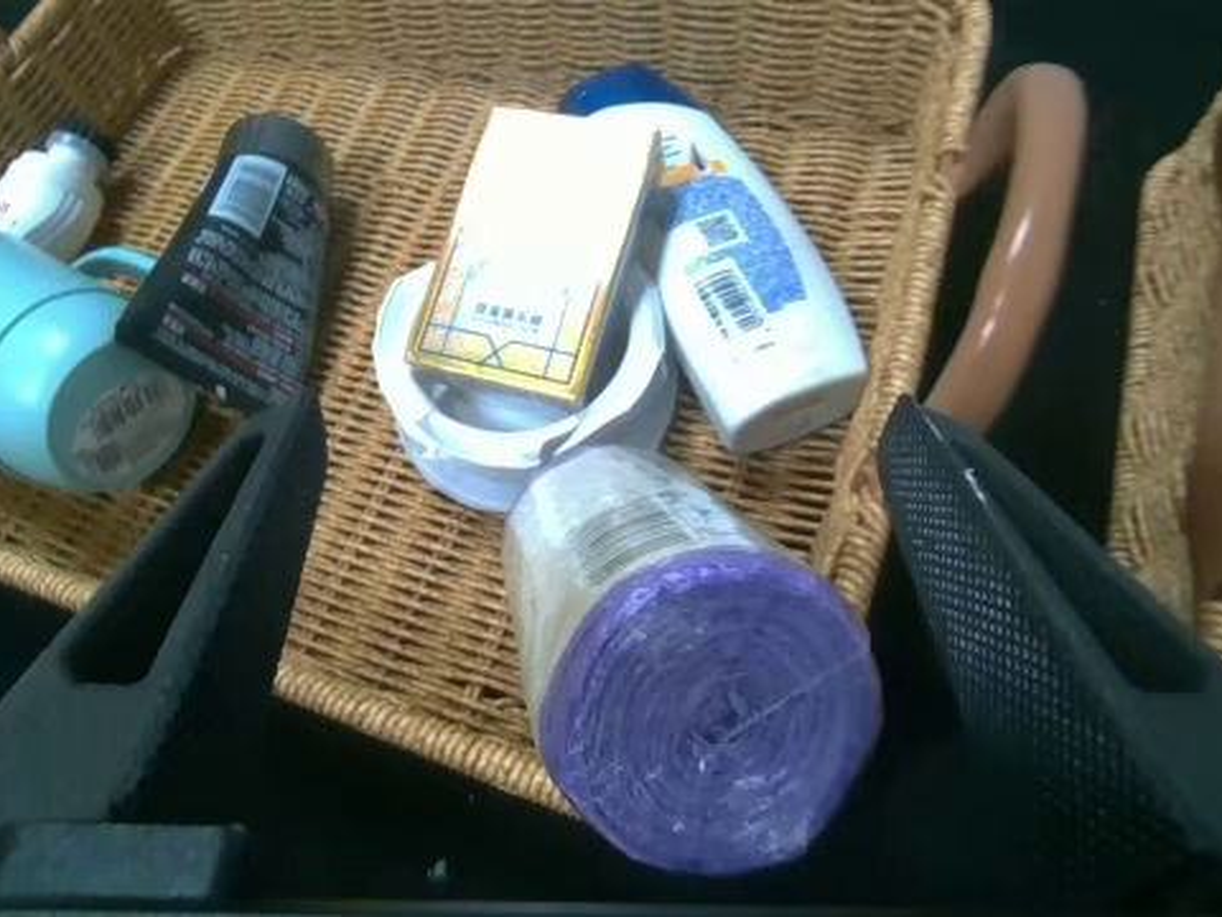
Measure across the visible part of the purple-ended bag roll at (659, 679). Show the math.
True span ≈ 5.7 cm
Opposite edges: (568, 799), (766, 540)
Span in pixels = √((766 − 568)² + (799 − 540)²) = 326 px
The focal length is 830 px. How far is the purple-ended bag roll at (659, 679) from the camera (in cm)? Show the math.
Depth = focal length × true span ÷ span in pixels = 830 × 5.7 ÷ 326 = 14.5 cm
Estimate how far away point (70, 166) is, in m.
0.358
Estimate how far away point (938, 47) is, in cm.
29.4
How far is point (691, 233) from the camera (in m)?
0.281
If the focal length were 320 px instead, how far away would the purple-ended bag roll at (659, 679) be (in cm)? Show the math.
Depth = focal length × true span ÷ span in pixels = 320 × 5.7 ÷ 326 = 5.6 cm
